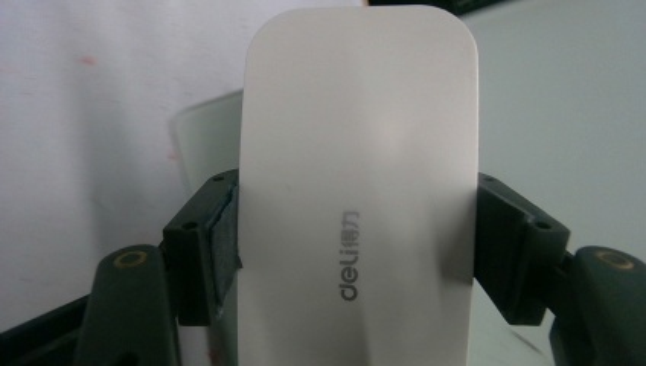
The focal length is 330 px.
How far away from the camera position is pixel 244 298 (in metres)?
0.09

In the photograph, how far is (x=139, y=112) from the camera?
110 mm

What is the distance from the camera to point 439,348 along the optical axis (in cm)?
8.7

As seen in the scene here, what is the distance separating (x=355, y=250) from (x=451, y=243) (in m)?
0.03

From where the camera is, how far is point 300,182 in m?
0.09

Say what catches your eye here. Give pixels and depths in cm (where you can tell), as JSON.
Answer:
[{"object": "eraser", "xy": [358, 189], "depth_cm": 8.6}, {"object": "board", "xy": [566, 115]}]

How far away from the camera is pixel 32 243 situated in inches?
3.11

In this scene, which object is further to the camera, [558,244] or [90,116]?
[90,116]

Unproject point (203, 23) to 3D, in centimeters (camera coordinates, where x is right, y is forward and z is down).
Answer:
(-5.2, 14.5, -7.0)

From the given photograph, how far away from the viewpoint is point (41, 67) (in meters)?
0.09

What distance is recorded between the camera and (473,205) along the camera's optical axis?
0.09m

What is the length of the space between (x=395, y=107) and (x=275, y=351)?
2.87 inches

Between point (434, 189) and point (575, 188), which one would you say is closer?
point (434, 189)

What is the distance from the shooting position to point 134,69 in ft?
0.37

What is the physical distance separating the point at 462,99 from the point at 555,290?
4.8 cm

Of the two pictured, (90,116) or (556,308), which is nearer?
(556,308)

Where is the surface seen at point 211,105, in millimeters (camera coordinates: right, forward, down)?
(-38, 114, -27)

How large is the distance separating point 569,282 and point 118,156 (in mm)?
120
